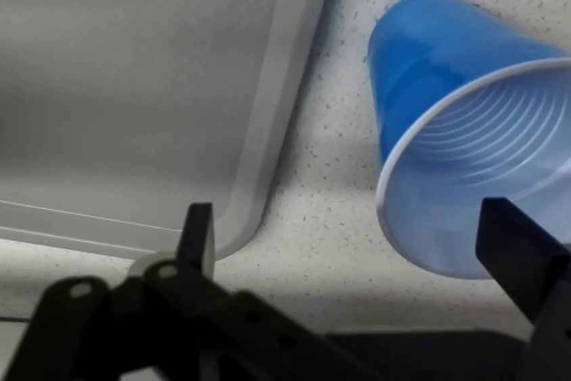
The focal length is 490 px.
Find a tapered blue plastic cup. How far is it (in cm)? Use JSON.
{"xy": [517, 121], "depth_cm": 21.7}
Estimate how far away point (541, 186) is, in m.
0.20
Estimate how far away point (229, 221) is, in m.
0.32
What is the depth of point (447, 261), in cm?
19.2
